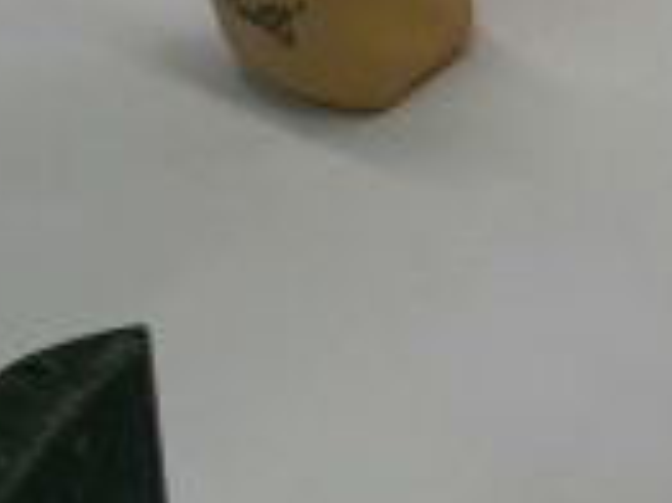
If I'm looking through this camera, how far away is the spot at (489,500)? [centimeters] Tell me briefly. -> Somewhere near 23.1 centimeters.
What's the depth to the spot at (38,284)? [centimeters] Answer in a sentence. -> It's 32.2 centimeters away.
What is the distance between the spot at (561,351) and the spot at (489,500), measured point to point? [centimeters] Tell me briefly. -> 4.4 centimeters
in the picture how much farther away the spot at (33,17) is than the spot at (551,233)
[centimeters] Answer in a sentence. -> That's about 16.0 centimeters.
